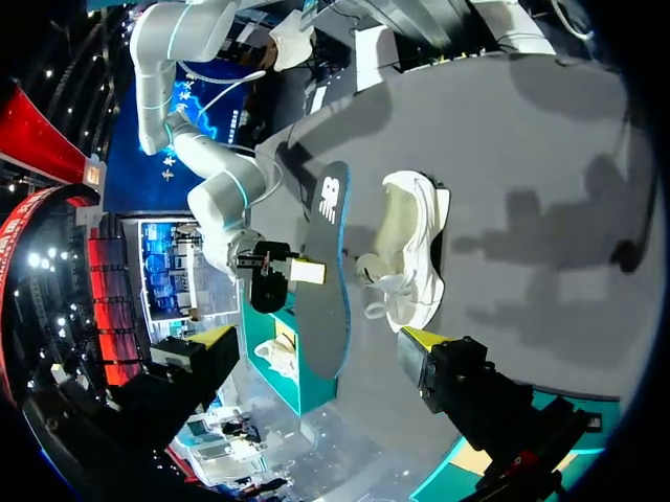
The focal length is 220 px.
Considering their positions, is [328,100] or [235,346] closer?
[235,346]

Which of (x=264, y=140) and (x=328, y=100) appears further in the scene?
(x=264, y=140)

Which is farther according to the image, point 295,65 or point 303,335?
point 295,65

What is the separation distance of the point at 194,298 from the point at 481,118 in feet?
20.449

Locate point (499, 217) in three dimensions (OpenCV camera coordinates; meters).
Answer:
(0.277, -0.053, 0.274)

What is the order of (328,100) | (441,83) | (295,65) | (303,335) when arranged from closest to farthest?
(303,335), (441,83), (295,65), (328,100)

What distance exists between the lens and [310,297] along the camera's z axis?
26.1 cm

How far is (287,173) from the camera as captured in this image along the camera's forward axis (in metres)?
0.739

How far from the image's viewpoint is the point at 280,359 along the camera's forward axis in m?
0.640

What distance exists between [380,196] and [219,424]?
5.740 m

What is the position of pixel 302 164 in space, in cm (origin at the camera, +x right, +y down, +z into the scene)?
(-8.2, -27.4, 67.2)

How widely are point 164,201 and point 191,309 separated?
4379 mm

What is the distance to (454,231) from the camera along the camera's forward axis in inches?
13.34

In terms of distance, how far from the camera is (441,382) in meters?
0.061

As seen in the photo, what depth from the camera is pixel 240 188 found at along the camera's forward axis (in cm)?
40.5

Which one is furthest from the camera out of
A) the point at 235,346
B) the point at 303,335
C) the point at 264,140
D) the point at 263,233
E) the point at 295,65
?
the point at 264,140

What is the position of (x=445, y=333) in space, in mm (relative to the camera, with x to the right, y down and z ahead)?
(220, 155, 351)

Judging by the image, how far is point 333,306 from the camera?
0.761ft

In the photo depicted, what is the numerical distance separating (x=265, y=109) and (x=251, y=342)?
293.2 cm

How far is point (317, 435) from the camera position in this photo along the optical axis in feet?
6.909

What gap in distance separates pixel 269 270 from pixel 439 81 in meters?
0.488

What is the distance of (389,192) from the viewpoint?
0.338m

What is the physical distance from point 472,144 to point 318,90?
1.955 meters
